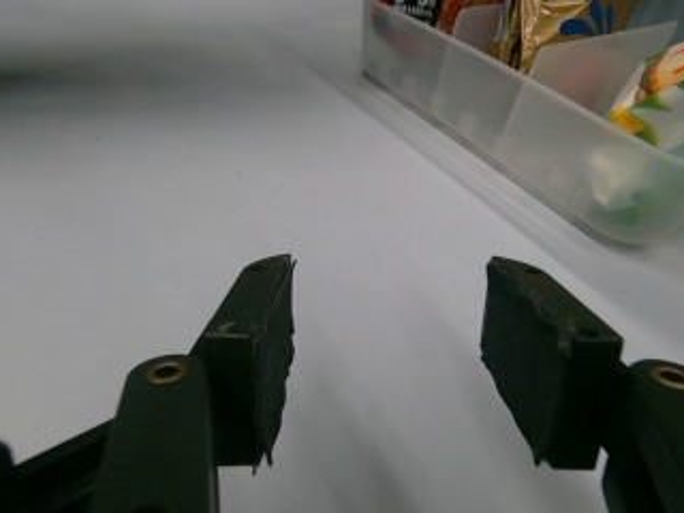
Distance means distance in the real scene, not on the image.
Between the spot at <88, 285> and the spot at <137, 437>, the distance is 0.134 metres.
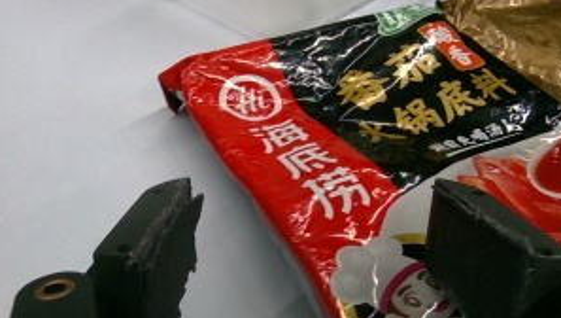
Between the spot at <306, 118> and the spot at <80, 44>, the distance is 0.161 metres.
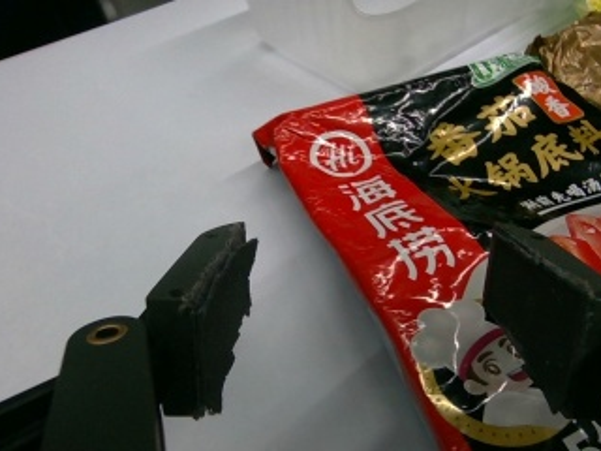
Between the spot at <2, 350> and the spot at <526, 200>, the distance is 0.209 metres.
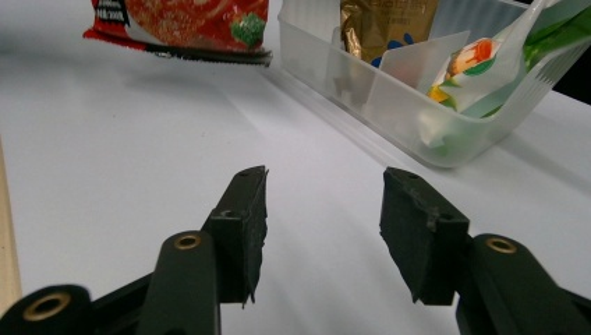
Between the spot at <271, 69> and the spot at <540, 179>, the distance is 0.261 metres.
